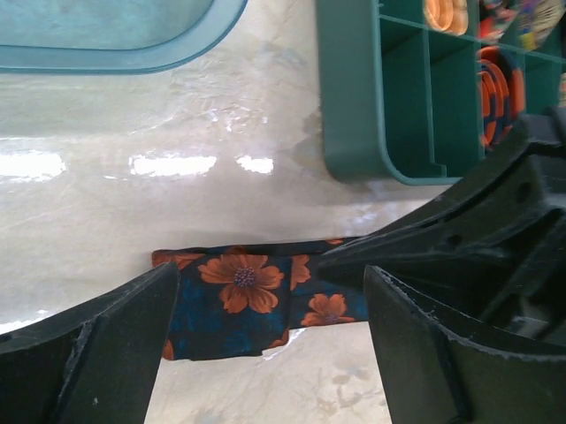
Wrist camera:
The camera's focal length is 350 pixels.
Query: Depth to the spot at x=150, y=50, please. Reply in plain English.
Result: Relative to the camera, the spot at x=150, y=50 sits at a depth of 16.3 centimetres.
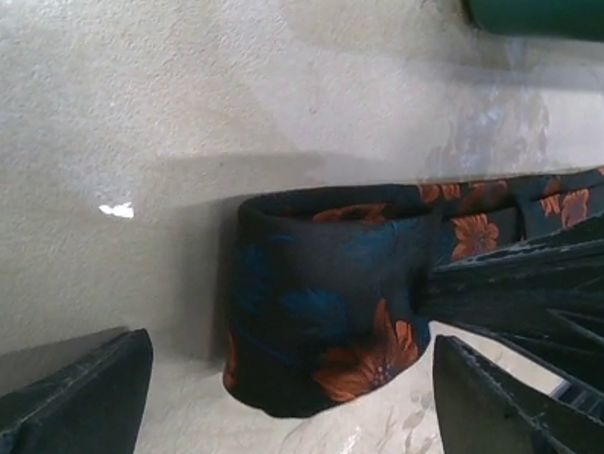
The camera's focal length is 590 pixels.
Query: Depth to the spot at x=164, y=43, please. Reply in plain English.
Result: Relative to the camera, the spot at x=164, y=43 sits at a depth of 14.1 centimetres.
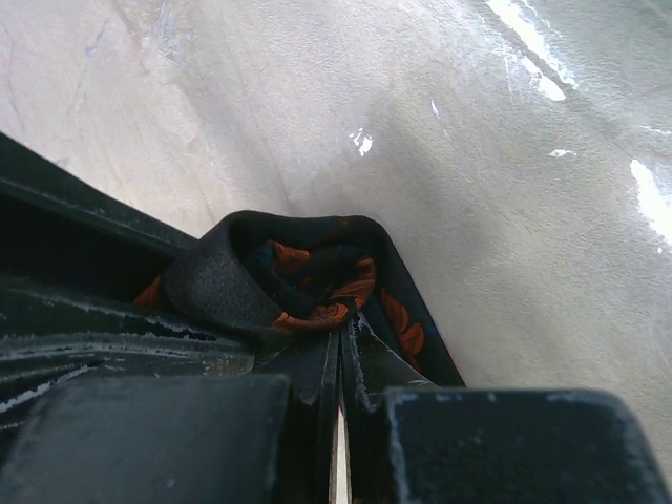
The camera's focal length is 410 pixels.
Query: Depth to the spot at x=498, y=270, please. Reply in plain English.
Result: Relative to the camera, the spot at x=498, y=270 sits at a depth of 13.8 centimetres.
